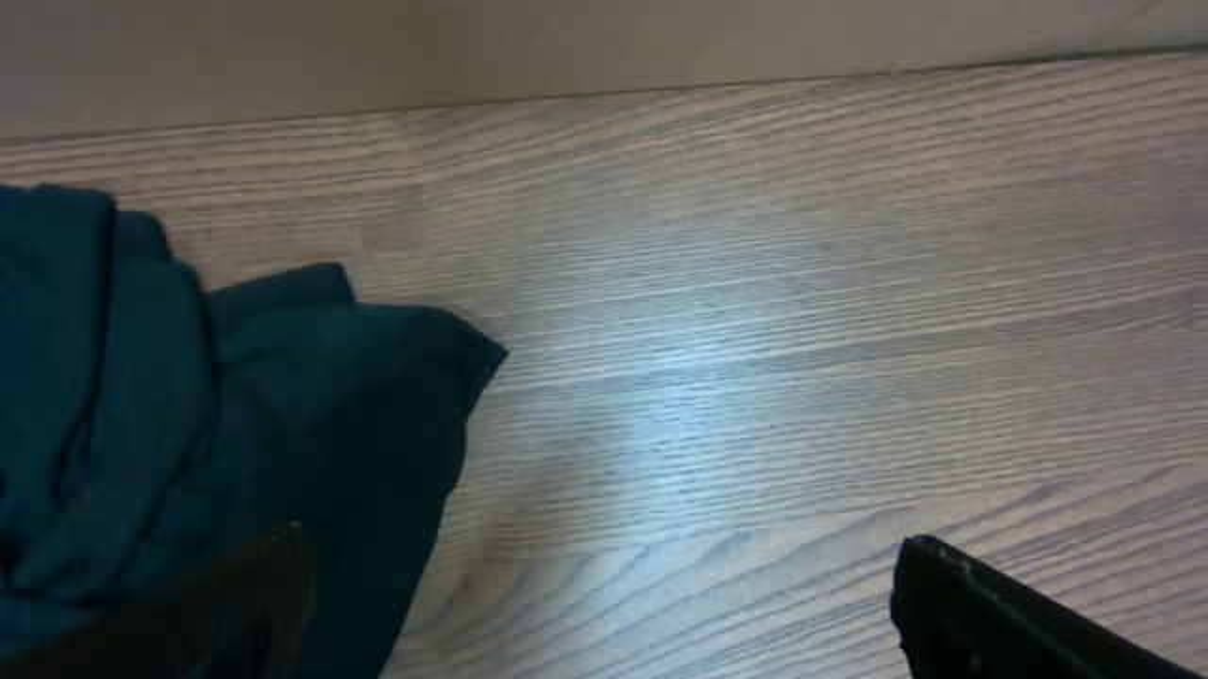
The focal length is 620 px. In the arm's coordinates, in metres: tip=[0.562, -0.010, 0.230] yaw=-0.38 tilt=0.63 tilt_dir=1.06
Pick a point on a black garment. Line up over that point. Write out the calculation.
Black garment: at (229, 412)
Spot straight below the gripper: (559, 476)
Gap right in the picture ≈ -0.163 m
Gap up in the picture ≈ 0.031 m
Picture right, in the arm's axes = (cos(yaw), sin(yaw)) = (cos(-0.38), sin(-0.38)) = (0.929, -0.371)
Picture up, in the arm's axes = (-sin(yaw), cos(yaw)) = (0.371, 0.929)
Move = gap right × picture right + gap up × picture up = -0.163 × (0.929, -0.371) + 0.031 × (0.371, 0.929) = (-0.140, 0.089) m
Goal = tip + move = (0.562, -0.010) + (-0.140, 0.089) = (0.422, 0.079) m
Length of the move = √((-0.140)² + 0.089²) = 0.166 m
Lined up already (within 0.02 m)? 0.166 ≥ 0.02, so no
